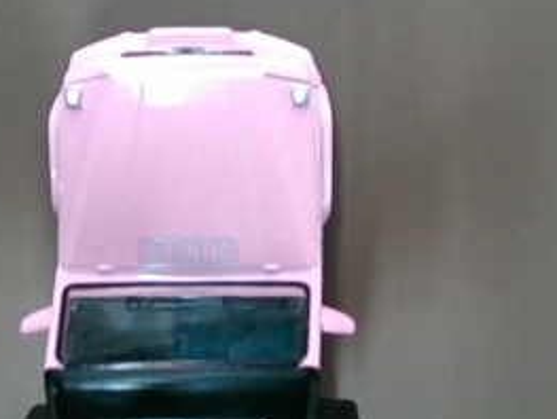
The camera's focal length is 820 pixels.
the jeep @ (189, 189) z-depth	12.5 cm
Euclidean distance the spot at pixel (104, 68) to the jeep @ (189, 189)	2.2 cm
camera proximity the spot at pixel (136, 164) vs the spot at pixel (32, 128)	the spot at pixel (136, 164)
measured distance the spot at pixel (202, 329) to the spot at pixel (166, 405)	1.2 cm
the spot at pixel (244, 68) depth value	12.4 cm
